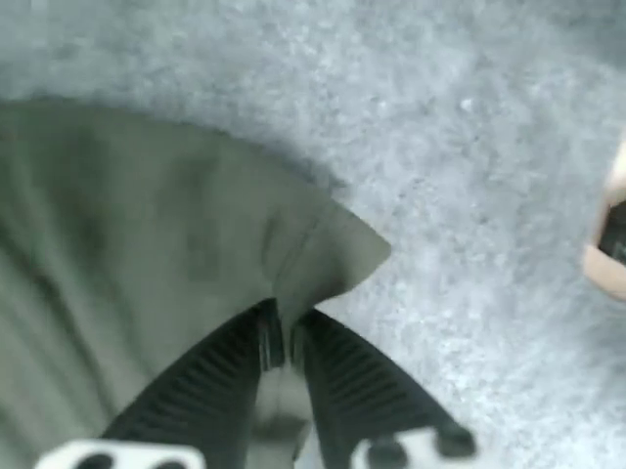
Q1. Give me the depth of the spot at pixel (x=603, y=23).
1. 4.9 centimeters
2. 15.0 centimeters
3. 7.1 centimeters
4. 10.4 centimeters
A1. 4

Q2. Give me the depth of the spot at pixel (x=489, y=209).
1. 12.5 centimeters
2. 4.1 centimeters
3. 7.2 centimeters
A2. 1

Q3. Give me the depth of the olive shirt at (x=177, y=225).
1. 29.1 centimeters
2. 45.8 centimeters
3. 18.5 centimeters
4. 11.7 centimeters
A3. 4

